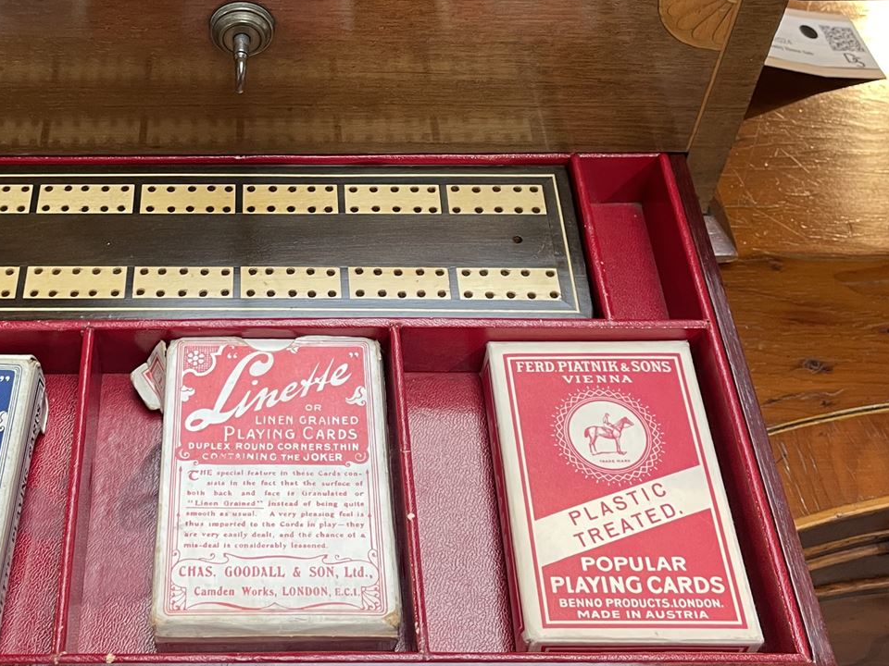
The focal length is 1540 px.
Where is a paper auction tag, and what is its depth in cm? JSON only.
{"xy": [822, 47], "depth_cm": 51.5}
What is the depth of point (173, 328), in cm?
41.6
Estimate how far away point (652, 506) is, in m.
0.383
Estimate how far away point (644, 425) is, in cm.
39.6
